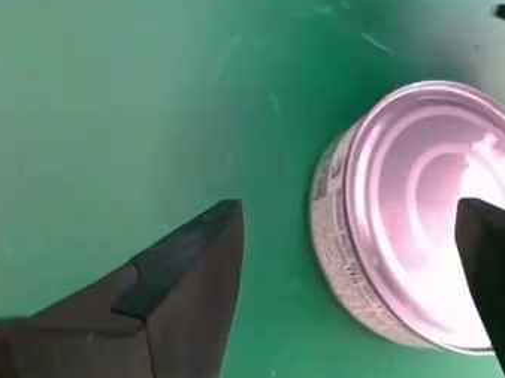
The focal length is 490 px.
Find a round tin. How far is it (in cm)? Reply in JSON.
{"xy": [440, 148], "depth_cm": 15.7}
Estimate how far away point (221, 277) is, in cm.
8.8
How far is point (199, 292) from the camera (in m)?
0.077
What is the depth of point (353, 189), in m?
0.139
